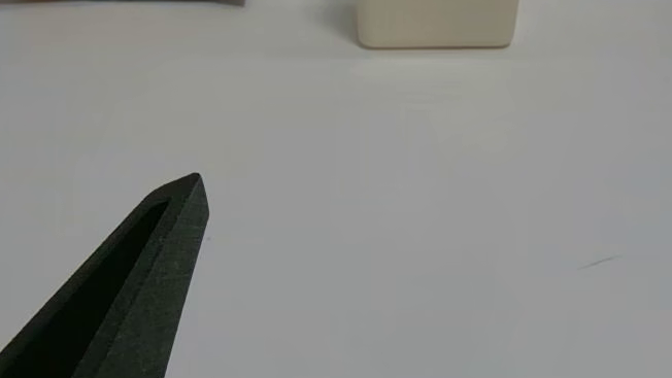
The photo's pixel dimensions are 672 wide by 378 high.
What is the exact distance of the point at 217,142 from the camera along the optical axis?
381 mm

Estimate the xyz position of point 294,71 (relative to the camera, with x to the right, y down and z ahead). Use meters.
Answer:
(-0.026, -0.077, 0.448)

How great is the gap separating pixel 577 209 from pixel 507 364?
0.350ft

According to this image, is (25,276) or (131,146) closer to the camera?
(25,276)

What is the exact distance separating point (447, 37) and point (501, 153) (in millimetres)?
128

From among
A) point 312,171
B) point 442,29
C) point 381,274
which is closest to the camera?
point 381,274

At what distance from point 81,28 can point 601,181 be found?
39.6cm

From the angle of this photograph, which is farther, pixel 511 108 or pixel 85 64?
pixel 85 64

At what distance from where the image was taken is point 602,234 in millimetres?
296

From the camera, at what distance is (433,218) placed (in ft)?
1.029

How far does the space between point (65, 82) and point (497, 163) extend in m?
0.283

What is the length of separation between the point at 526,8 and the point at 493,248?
1.000 ft

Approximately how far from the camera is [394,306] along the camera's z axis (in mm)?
268

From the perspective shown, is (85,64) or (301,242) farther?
(85,64)

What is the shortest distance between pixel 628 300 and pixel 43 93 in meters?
0.366

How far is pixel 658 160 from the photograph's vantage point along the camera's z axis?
1.128 feet

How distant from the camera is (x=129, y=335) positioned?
0.287 feet

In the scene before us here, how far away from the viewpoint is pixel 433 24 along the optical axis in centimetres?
44.6

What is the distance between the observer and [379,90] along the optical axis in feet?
1.380

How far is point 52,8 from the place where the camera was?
1.843 ft

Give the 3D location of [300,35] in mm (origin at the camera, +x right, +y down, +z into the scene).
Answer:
(-24, -111, 498)

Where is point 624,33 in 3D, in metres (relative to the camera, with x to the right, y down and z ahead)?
(0.214, -0.115, 0.482)

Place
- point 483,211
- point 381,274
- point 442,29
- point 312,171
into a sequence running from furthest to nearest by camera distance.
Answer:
1. point 442,29
2. point 312,171
3. point 483,211
4. point 381,274
